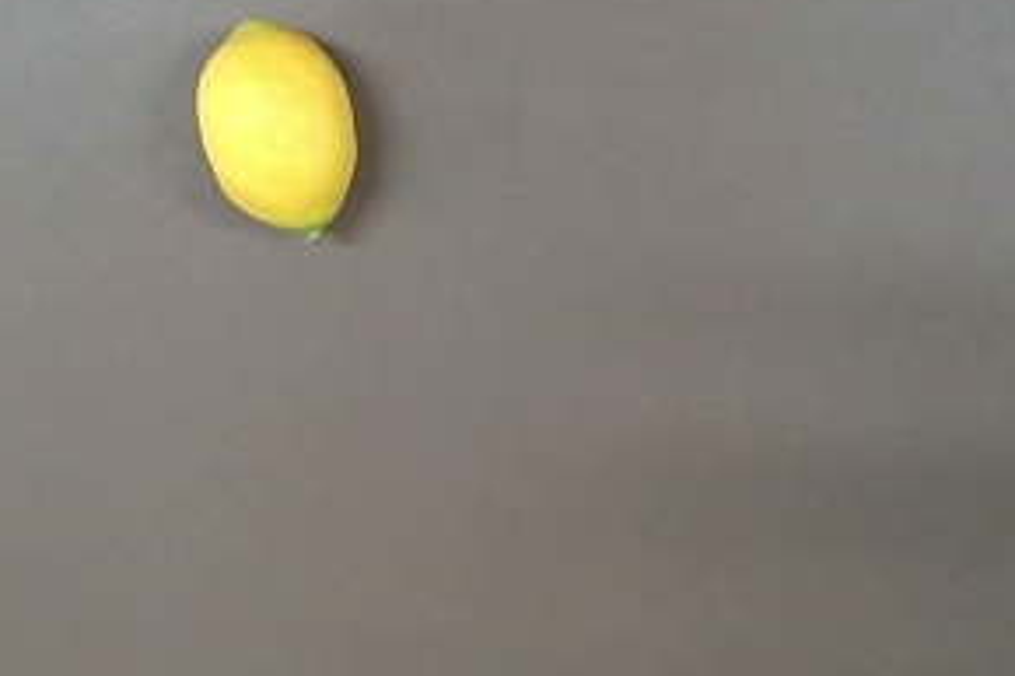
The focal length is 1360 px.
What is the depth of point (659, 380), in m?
0.60
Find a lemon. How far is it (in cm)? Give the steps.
Position in the image: (271, 89)
Endpoints: (248, 211), (306, 38)
Span in pixels = sqrt((306 - 248)^2 + (211 - 38)^2) = 182 px
Actual span: about 7.4 cm
Distance = focal length * actual span / span in pixels = 1360 * 7.4 / 182 = 55.3 cm
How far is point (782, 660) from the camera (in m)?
0.62
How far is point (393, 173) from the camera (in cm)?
59.7
